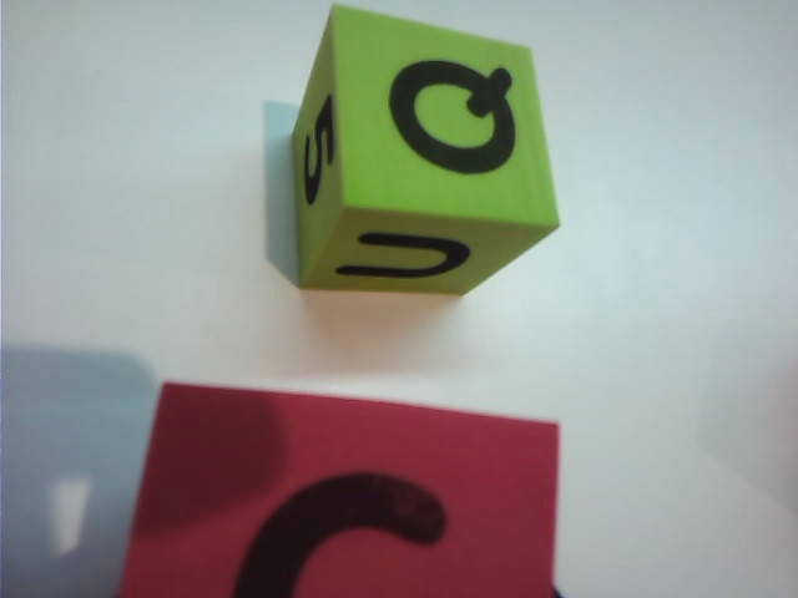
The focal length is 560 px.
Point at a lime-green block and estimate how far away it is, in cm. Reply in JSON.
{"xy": [425, 187], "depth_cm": 11.9}
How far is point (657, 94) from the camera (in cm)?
23.9
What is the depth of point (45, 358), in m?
0.128
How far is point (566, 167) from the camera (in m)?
0.207
